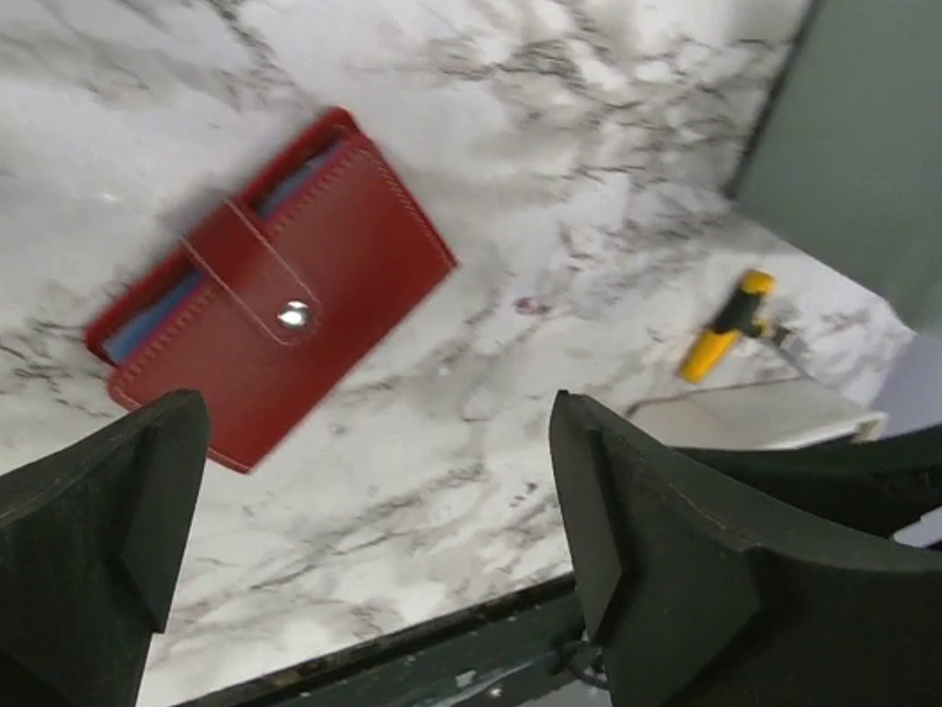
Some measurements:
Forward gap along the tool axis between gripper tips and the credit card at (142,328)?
Roughly 4.5 cm.
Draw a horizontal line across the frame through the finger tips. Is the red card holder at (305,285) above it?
Yes.
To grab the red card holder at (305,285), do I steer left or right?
Left.
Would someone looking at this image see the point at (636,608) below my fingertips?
Yes.
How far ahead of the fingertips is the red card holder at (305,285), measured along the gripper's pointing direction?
Roughly 6.0 cm.
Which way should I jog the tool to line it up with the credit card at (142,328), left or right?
Left.
